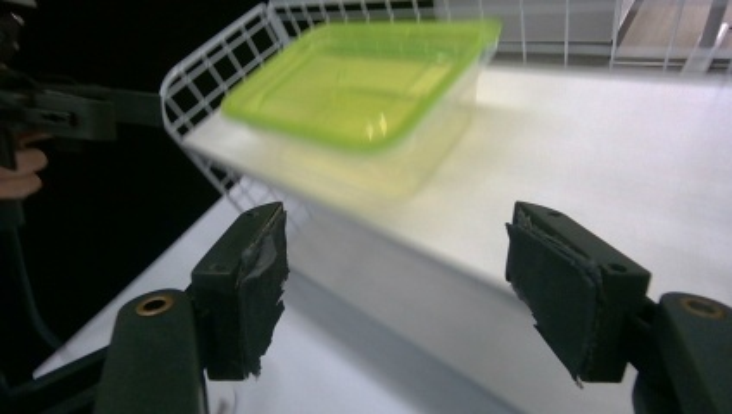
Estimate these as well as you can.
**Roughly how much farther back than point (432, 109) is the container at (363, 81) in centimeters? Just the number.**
9.2

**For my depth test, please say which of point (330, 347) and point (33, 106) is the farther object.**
point (330, 347)

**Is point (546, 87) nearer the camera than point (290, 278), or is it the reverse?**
point (546, 87)

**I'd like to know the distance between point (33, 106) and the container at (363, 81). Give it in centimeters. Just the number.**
21.4

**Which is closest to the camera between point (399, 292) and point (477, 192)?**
point (477, 192)

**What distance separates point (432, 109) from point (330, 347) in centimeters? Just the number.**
29.4

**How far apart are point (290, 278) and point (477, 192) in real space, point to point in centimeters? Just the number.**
32.4

